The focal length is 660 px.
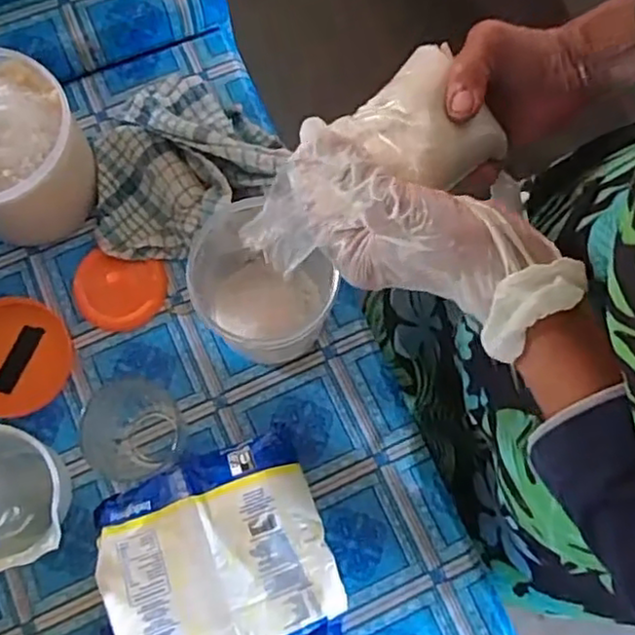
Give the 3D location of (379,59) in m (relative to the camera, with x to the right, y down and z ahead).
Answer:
(0.146, -0.618, 1.564)

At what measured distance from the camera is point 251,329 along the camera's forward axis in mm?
532

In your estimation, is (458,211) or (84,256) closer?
(458,211)

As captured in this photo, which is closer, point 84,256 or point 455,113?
point 455,113

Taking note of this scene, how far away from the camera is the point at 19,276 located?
0.555 m

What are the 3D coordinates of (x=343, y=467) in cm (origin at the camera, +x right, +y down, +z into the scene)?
(2.0, 11.9, 53.4)

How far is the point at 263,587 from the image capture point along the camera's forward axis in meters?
0.467

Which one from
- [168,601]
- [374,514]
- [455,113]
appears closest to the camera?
[455,113]

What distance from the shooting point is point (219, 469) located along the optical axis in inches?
19.71

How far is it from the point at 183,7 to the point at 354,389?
380mm

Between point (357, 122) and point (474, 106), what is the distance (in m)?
0.069

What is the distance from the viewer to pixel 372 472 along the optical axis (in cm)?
53.6

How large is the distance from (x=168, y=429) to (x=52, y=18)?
15.04 inches

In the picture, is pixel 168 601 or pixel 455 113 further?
pixel 168 601

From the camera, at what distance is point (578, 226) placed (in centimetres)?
37.8

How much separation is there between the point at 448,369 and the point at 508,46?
28.9 centimetres

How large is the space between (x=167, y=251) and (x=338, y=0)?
1.165m

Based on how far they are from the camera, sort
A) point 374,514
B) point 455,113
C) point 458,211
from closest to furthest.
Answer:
point 458,211 < point 455,113 < point 374,514

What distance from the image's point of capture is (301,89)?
1.541 m

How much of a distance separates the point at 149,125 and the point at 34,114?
3.64 inches

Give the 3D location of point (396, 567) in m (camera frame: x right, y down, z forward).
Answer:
(0.060, 0.191, 0.521)

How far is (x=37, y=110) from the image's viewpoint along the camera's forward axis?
0.482 metres

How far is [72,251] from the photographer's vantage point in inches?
22.13
